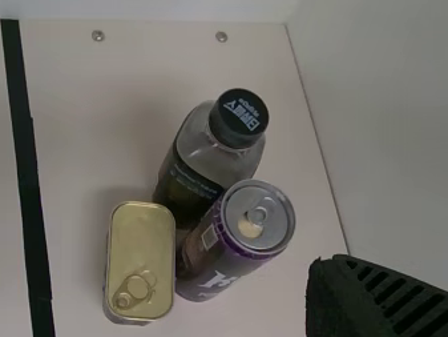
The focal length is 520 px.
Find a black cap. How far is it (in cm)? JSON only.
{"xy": [238, 119], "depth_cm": 35.9}
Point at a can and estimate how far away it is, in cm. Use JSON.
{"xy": [247, 228], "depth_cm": 35.2}
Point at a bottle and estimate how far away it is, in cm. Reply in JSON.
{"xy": [217, 145], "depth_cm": 37.6}
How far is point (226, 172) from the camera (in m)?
0.389
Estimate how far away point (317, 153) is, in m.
0.571
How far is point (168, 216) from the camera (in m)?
0.451
